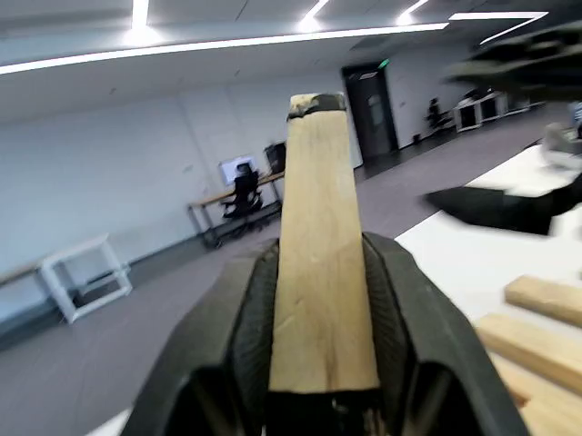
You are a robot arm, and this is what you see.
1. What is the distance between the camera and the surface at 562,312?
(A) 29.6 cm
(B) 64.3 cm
(A) 29.6 cm
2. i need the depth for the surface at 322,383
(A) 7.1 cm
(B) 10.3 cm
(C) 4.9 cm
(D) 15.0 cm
(A) 7.1 cm
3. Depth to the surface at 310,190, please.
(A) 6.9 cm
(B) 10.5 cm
(B) 10.5 cm
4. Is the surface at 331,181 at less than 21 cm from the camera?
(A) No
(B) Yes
(B) Yes
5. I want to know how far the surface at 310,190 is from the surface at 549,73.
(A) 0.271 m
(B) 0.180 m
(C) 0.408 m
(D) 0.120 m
(B) 0.180 m
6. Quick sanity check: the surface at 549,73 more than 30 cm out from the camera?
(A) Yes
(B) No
(B) No
